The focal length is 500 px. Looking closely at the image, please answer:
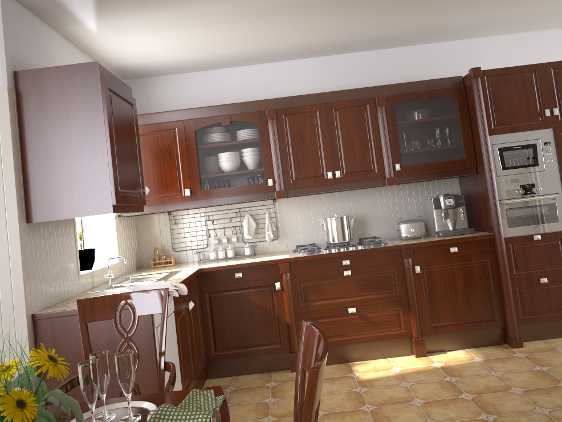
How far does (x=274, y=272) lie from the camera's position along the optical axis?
375 cm

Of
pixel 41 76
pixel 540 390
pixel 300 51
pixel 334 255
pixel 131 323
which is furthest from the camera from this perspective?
pixel 300 51

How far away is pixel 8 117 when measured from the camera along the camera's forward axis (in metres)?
2.44

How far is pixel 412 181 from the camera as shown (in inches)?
152

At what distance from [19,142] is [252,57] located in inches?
84.1

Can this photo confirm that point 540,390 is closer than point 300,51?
Yes

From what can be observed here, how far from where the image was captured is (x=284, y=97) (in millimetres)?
3874

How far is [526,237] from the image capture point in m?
3.73

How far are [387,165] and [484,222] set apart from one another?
0.86m

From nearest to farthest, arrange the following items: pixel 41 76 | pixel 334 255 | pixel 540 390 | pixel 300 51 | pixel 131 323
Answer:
pixel 131 323 < pixel 41 76 < pixel 540 390 < pixel 334 255 < pixel 300 51

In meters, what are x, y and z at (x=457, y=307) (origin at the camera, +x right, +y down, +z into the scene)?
(1.29, 0.70, 3.74)

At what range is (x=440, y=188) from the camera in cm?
431

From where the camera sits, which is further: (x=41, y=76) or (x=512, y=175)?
(x=512, y=175)

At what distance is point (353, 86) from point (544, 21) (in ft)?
5.39

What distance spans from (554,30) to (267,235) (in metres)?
3.07

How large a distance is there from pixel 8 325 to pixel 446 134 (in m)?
3.14

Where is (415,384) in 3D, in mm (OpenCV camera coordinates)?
(833, 1069, 3210)

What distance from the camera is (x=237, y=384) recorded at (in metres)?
3.61

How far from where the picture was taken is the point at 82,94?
2519mm

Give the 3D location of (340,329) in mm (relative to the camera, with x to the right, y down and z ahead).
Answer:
(434, 862, 3751)

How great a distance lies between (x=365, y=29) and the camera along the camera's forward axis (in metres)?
3.74

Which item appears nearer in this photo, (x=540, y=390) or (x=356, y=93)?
(x=540, y=390)

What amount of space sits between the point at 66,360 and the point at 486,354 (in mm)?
2713
